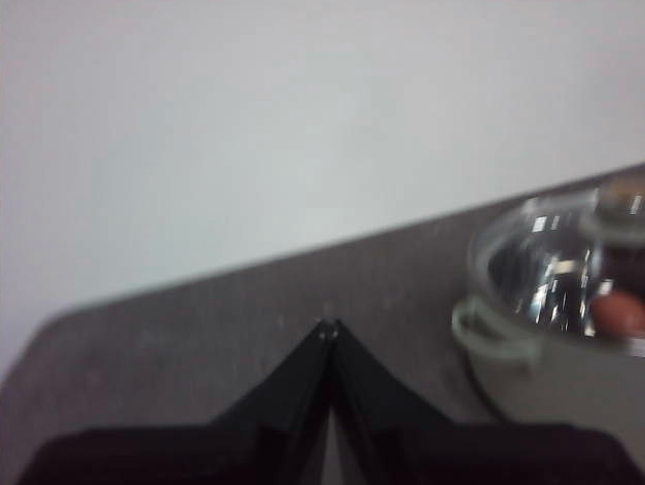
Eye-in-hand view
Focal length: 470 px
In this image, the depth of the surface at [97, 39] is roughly 65.5 cm.
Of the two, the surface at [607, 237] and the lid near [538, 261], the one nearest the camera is the surface at [607, 237].
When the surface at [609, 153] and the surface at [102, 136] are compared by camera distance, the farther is the surface at [609, 153].
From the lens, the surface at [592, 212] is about 37.6 cm away.
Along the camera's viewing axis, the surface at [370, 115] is 76.2 cm out.
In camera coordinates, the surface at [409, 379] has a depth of 49.8 cm.
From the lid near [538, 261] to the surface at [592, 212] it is 10.8 cm.
